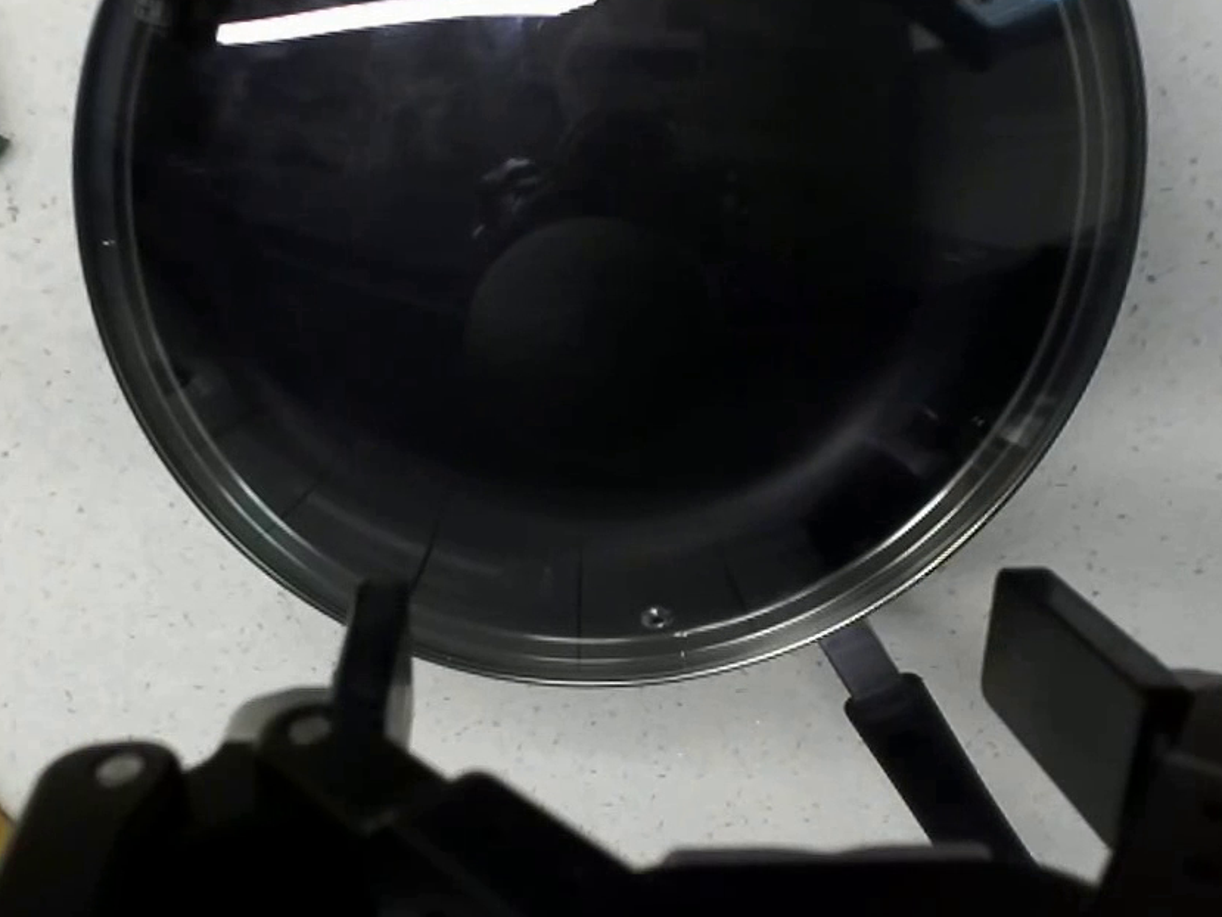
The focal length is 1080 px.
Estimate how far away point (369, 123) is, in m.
0.329
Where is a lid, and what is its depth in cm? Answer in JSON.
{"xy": [740, 218], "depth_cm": 33.4}
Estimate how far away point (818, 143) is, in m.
0.323
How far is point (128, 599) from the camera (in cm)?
43.2
